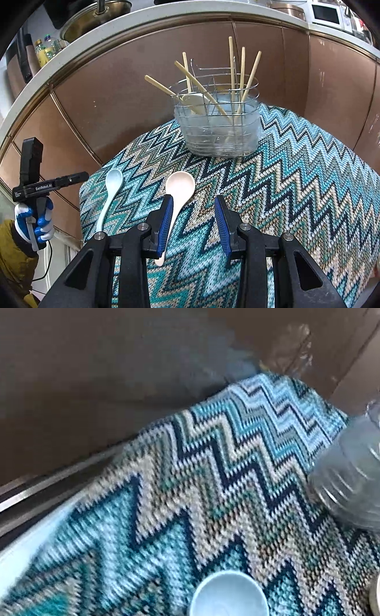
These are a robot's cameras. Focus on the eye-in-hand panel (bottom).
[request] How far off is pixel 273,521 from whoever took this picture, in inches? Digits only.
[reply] 10.3
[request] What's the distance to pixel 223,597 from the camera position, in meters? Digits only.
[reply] 0.169
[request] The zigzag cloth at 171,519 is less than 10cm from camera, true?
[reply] no
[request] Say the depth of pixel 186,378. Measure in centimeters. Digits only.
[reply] 34.3
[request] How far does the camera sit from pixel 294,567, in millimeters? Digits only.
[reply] 234
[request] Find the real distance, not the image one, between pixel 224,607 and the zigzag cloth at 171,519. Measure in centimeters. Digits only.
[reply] 7.3
